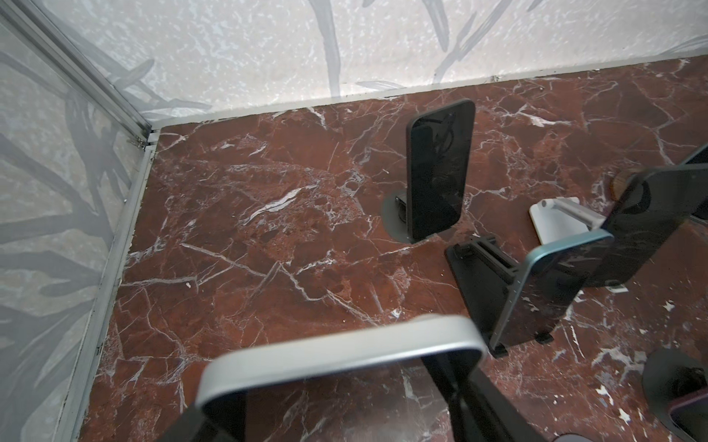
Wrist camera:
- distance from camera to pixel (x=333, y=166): 0.409m.
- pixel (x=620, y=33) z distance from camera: 0.464m.
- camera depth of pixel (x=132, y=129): 0.465m.
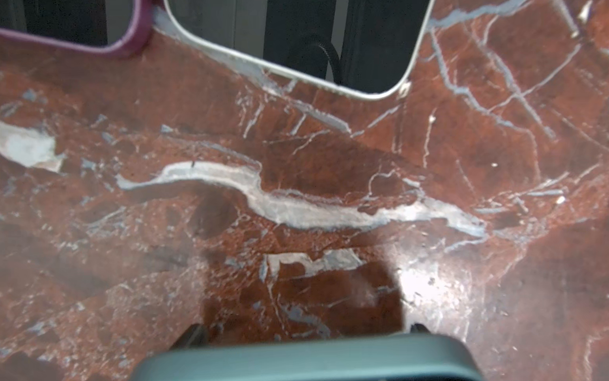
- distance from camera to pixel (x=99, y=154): 0.087m.
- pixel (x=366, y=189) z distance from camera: 0.090m.
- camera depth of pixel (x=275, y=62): 0.075m.
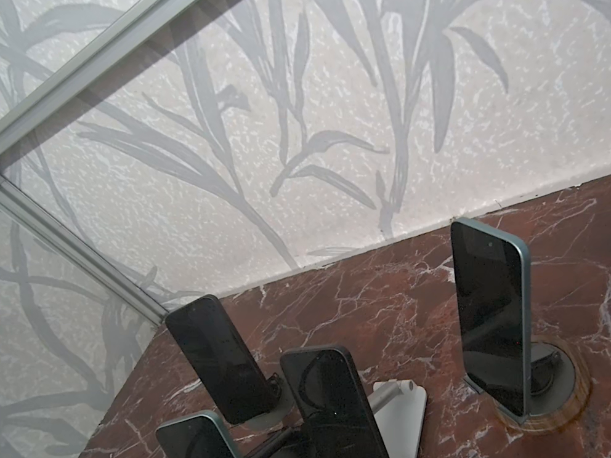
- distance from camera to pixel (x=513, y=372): 0.275m.
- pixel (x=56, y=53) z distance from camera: 0.684m.
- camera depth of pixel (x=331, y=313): 0.610m.
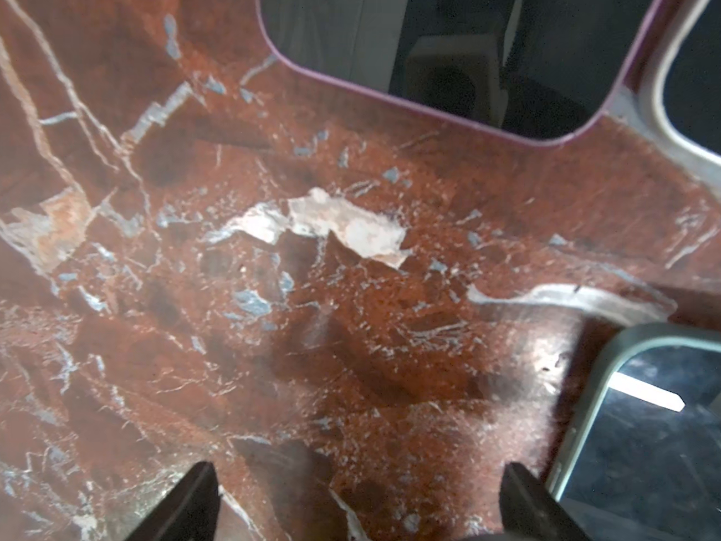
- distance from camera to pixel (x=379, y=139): 0.086m.
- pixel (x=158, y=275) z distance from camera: 0.112m.
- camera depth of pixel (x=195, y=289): 0.111m.
